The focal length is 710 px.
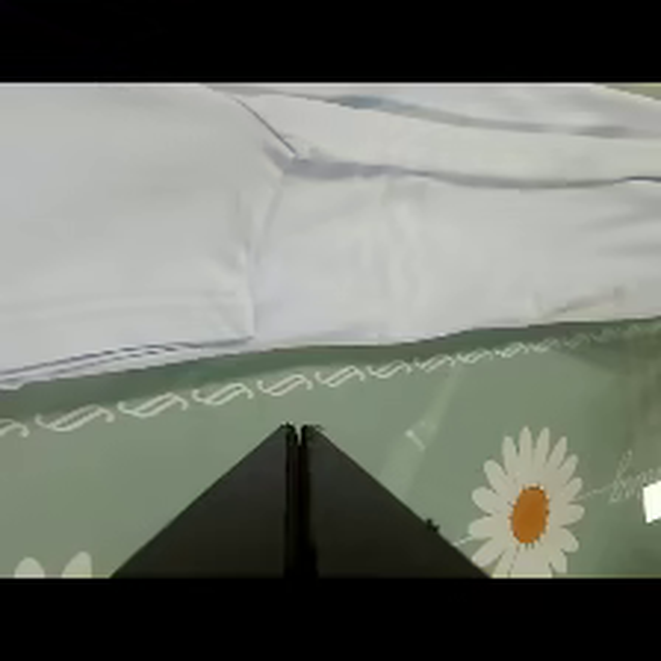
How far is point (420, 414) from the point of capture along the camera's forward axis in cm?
41.5

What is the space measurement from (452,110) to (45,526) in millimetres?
318

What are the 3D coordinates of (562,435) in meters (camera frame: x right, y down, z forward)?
(0.176, 0.065, 0.492)

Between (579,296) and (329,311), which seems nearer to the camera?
(329,311)

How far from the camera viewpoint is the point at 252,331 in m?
0.35

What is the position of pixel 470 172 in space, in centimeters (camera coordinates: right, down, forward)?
(10.0, -10.4, 43.3)

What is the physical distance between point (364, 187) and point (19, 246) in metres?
0.18

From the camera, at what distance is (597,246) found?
0.51 metres

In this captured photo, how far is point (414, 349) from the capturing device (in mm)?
411

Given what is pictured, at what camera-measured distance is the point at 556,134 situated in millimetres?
480

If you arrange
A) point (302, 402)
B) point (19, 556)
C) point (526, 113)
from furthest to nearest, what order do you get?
point (526, 113)
point (302, 402)
point (19, 556)

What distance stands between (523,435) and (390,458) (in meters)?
0.12

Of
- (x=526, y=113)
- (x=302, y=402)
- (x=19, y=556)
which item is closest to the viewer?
(x=19, y=556)

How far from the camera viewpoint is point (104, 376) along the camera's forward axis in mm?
306

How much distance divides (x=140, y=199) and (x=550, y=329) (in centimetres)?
29.9

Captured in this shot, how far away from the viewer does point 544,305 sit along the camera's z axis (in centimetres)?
47.9

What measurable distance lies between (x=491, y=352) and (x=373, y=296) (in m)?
0.10

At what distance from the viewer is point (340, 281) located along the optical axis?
379 mm

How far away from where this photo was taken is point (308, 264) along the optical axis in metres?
0.37

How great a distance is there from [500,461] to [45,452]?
0.934 feet

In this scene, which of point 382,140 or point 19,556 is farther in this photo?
point 382,140

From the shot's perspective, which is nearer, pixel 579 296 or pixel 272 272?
pixel 272 272

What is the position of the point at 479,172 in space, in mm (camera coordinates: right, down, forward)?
(106, -105, 438)
